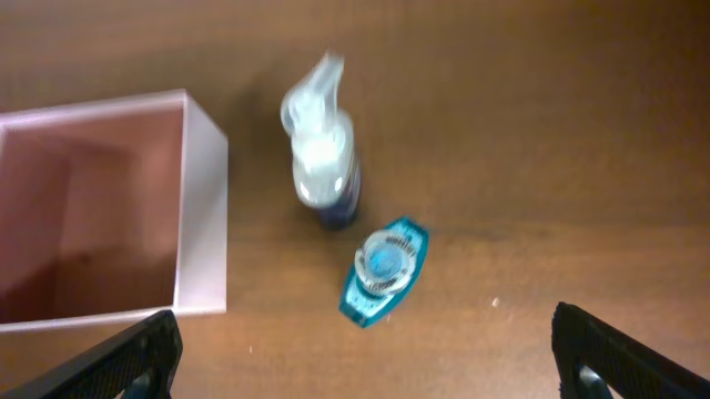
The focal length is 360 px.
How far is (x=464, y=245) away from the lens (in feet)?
1.161

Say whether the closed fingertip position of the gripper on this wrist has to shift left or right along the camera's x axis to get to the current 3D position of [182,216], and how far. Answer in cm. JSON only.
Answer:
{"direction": "left", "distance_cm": 13.7}

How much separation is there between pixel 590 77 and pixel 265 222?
392 millimetres

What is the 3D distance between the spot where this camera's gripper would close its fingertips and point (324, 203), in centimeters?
18.7

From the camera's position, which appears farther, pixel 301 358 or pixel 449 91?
pixel 449 91

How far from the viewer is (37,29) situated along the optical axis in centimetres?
49.2

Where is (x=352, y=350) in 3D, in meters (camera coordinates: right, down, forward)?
(0.000, 0.142, 0.334)

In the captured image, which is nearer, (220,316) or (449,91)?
(220,316)

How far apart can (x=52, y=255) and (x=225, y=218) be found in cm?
19.0

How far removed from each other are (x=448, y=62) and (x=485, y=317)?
0.283 meters

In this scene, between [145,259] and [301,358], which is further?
[145,259]

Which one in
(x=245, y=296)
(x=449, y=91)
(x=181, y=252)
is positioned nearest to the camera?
(x=181, y=252)

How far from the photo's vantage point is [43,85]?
18.15 inches

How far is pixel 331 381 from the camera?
1.074ft

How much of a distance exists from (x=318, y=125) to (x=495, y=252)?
0.737 ft

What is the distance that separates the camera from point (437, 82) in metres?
0.412

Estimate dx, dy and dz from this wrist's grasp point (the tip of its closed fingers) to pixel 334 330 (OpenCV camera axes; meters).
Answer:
(-0.016, 0.091, 0.246)

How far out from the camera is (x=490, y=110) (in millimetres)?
396

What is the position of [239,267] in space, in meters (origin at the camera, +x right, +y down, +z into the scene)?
(-0.115, 0.071, 0.366)

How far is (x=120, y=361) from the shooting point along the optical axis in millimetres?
69

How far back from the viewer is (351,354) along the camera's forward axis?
33.3 cm

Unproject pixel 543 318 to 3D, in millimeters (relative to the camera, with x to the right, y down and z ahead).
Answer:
(175, 110, 328)

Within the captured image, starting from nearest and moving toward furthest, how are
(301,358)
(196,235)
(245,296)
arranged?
1. (196,235)
2. (301,358)
3. (245,296)

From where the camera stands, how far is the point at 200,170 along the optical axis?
0.330 metres

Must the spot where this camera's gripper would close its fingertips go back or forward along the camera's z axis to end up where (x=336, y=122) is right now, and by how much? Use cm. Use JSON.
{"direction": "forward", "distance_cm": 16.6}

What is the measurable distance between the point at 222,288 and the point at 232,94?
227mm

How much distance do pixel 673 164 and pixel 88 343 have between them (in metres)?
0.616
